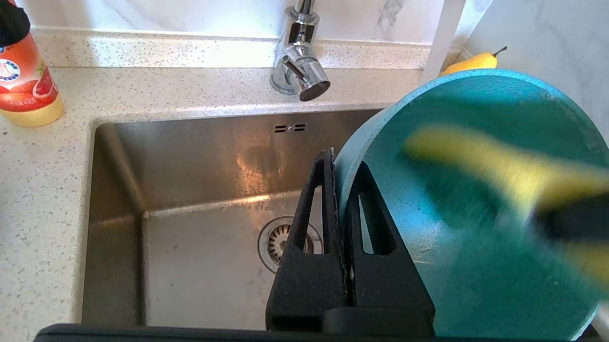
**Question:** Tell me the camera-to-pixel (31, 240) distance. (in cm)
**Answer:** 25.5

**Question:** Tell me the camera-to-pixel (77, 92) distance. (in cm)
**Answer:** 35.9

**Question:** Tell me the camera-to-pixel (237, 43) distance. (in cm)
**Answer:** 43.0

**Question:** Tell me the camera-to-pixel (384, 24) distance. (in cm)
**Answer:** 49.8

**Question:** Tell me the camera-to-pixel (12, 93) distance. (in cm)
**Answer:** 28.4

